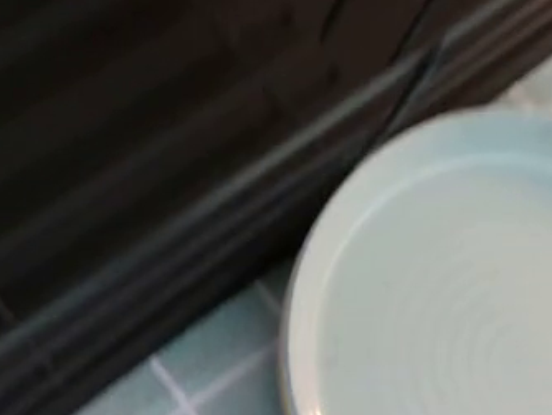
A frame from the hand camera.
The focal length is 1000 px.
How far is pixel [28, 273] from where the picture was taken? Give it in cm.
Approximately 35.5 cm.

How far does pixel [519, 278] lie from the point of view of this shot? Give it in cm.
Close to 39.1 cm.

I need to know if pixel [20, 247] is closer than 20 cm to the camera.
no

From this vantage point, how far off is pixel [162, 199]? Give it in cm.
About 37.7 cm.

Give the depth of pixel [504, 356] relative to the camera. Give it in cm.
Looks like 37.8 cm.

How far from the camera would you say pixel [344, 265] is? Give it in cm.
Estimated at 36.8 cm.

